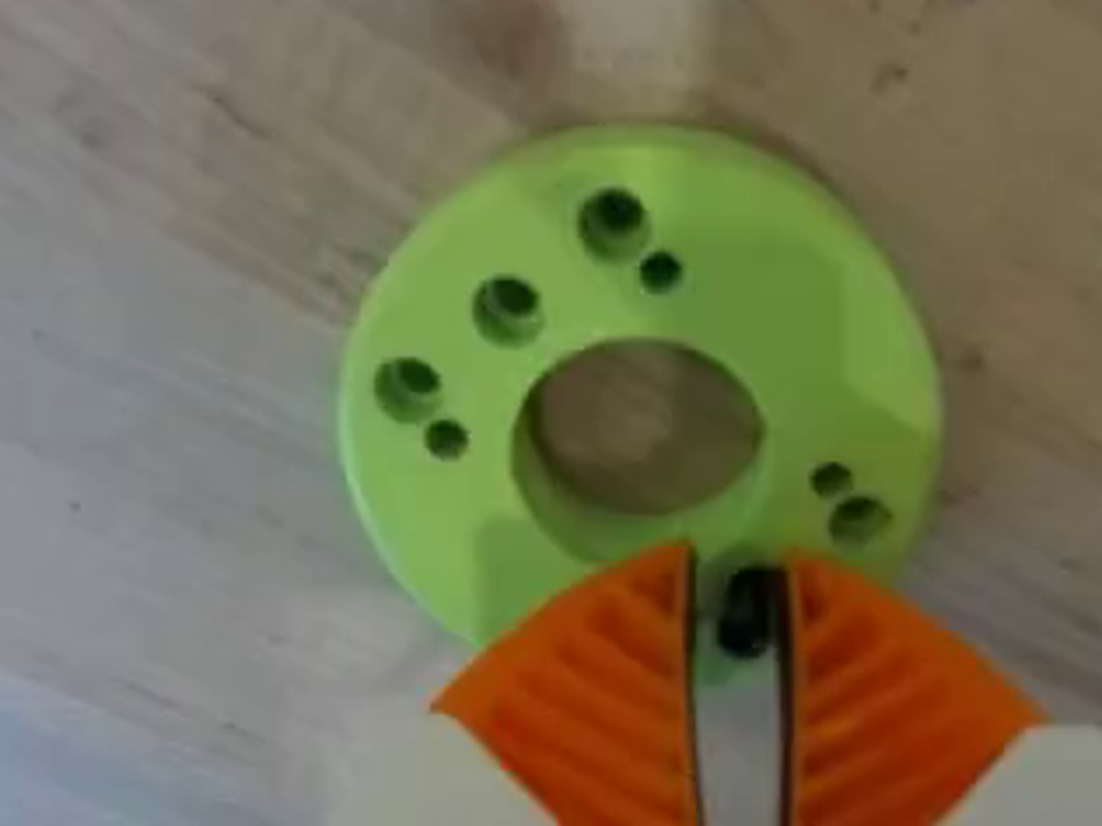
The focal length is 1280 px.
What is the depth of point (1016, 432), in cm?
20.8
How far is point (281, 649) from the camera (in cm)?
22.9
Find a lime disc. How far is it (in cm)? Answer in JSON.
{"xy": [484, 376], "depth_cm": 18.2}
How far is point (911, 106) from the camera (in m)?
0.18
